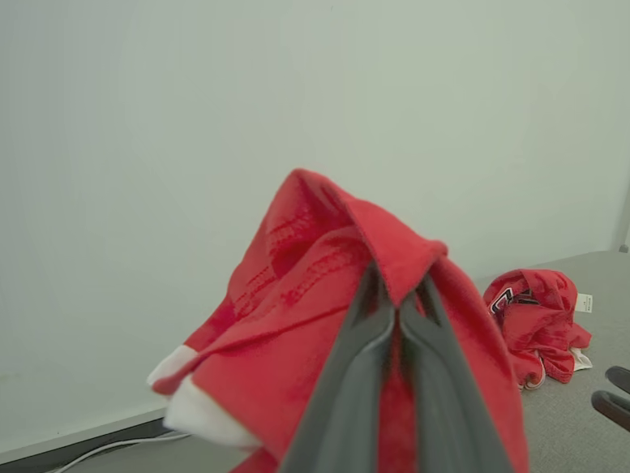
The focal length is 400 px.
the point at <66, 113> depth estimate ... 24.6 inches
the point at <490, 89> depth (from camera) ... 38.3 inches
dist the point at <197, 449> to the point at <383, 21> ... 36.2 inches
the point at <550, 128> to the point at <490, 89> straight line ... 13.6 inches
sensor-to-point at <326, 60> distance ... 30.0 inches
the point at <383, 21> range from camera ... 30.7 inches
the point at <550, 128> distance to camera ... 45.4 inches
